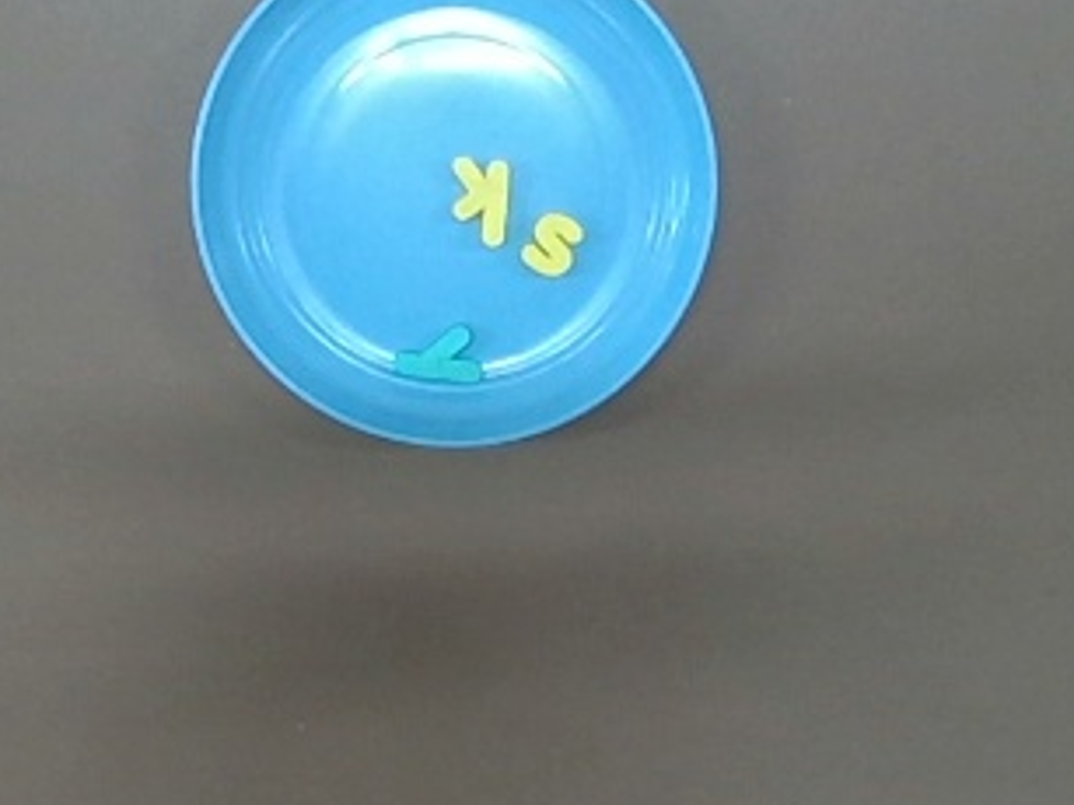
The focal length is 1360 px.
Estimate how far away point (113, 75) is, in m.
0.529
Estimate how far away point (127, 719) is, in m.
0.572
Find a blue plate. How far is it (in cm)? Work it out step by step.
Pixel: (449, 162)
Edges: (194, 183), (715, 183)
Span in the image = 715 - 194 = 521 px
Actual span ≈ 19.6 cm
Depth = focal length × actual span / span in the image = 1360 × 19.6 / 521 = 51.2 cm
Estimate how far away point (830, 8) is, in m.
0.517
